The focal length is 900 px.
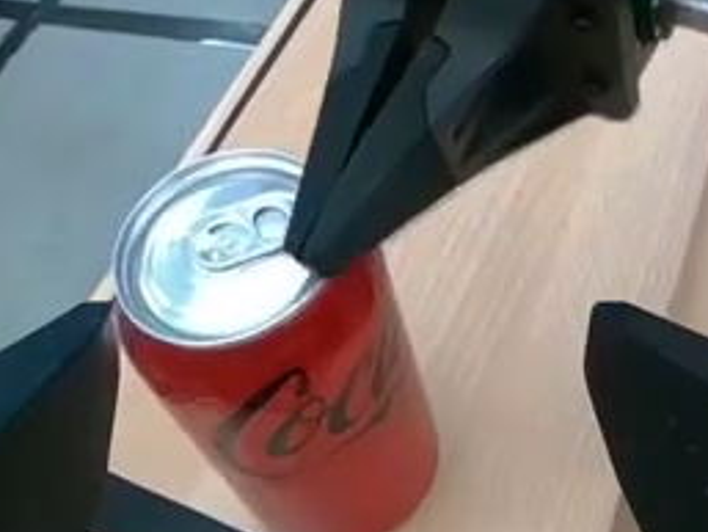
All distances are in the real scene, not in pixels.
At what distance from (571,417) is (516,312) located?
1.64 inches

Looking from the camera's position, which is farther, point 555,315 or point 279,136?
point 279,136

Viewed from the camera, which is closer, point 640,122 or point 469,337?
point 469,337

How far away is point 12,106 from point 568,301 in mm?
1725

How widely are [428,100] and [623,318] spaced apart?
81 millimetres

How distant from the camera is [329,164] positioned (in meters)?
0.18

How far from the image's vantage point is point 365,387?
216mm

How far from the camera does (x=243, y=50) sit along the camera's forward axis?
1739mm

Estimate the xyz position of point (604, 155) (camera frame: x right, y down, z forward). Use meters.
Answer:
(0.093, -0.042, 0.340)

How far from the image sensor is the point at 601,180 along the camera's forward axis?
33.5cm

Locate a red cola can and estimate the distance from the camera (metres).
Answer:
(287, 384), 0.198 metres

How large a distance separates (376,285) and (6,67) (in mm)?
1910

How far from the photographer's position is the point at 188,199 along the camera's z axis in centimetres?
20.7

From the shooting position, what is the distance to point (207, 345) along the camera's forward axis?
0.609 ft

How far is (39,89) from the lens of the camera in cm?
181.6

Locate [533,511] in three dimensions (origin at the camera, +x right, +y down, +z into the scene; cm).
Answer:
(5.0, 7.0, 26.9)

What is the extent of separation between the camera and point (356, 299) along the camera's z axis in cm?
19.7
